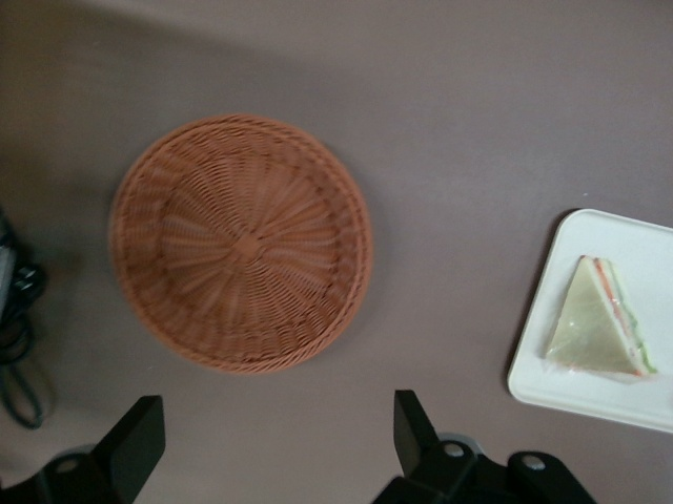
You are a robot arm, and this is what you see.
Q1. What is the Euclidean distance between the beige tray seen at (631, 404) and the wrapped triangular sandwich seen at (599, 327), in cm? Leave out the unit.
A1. 14.2

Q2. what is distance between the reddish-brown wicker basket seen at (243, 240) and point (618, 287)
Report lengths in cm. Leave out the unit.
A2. 47.6

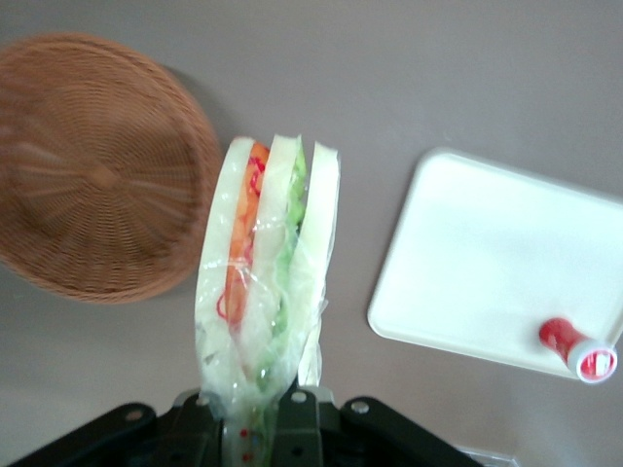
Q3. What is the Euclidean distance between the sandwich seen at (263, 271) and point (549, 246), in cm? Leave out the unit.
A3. 52.0

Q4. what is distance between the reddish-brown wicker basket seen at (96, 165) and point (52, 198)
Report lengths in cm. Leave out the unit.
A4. 7.1

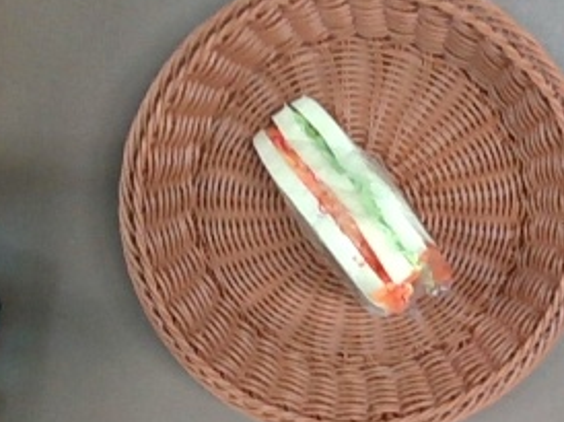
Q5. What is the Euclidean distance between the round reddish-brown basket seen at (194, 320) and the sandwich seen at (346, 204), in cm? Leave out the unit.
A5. 14.5

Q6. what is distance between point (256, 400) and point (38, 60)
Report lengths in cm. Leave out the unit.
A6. 26.6

